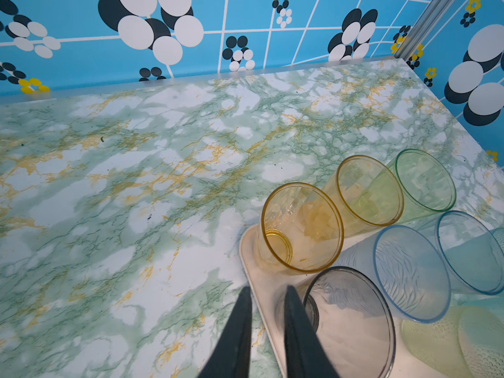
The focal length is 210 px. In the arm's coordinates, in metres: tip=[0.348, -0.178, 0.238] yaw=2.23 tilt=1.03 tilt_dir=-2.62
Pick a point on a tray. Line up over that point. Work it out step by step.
Tray: at (267, 284)
Where the gripper would land: (228, 309)
Gap right in the image ~ 0.053 m
Gap up in the image ~ 0.030 m
Image right, in the arm's axes = (cos(yaw), sin(yaw)) = (cos(2.23), sin(2.23)) = (-0.612, 0.790)
Image up, in the arm's axes = (-sin(yaw), cos(yaw)) = (-0.790, -0.612)
Move = gap right * image right + gap up * image up = 0.053 * (-0.612, 0.790) + 0.030 * (-0.790, -0.612) = (-0.056, 0.024) m
Target = tip + move = (0.348, -0.178) + (-0.056, 0.024) = (0.292, -0.154) m
Length of the move = sqrt((-0.056)**2 + 0.024**2) = 0.061 m
Lined up before the move (within 0.02 m)? 0.061 >= 0.02, so no
